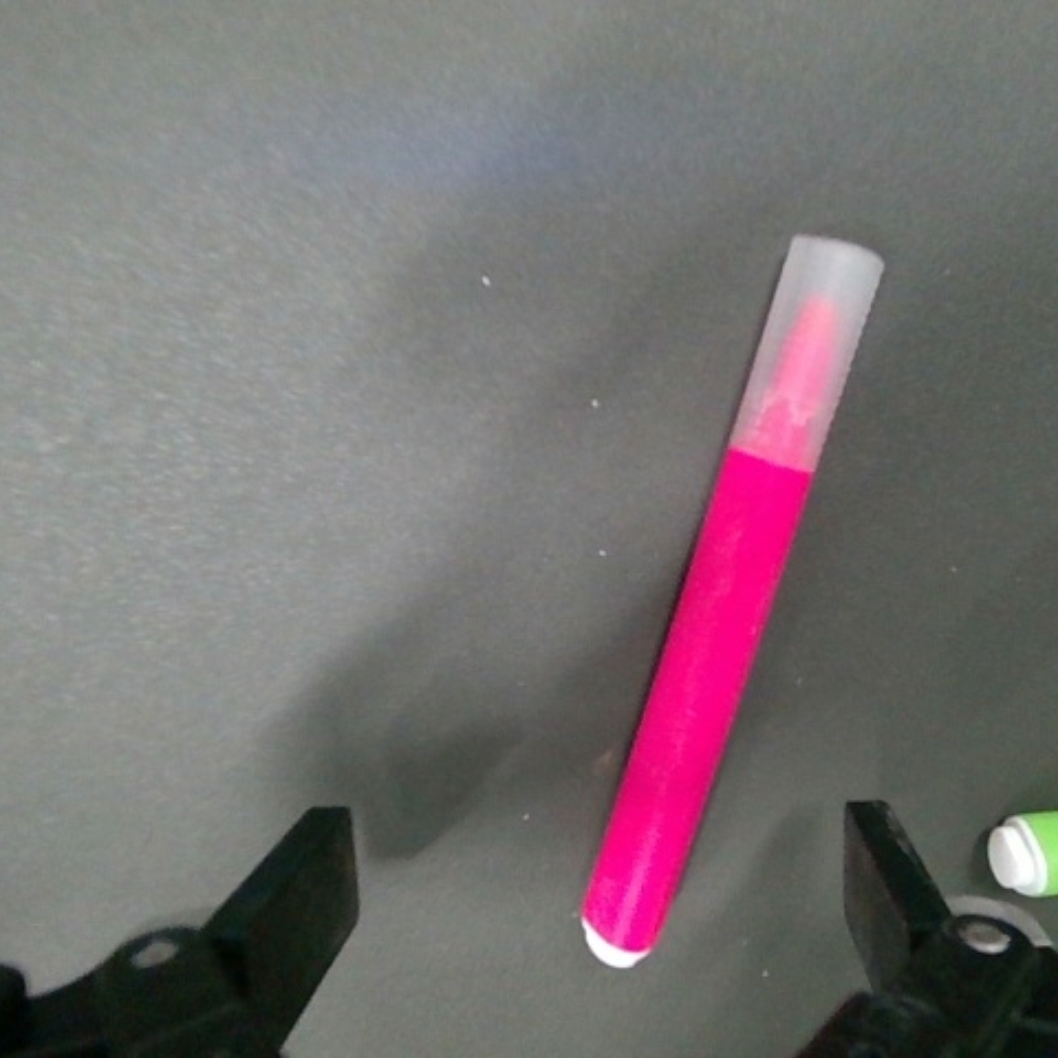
(1) Compared to 3 cm, is the pink marker @ (829, 281) wider? True or false?
Solution: False
(2) Estimate the physical length of the pink marker @ (829, 281) from the picture. I need it in centimetres. Answer in a sentence.
Solution: My estimate is 13.8 cm.
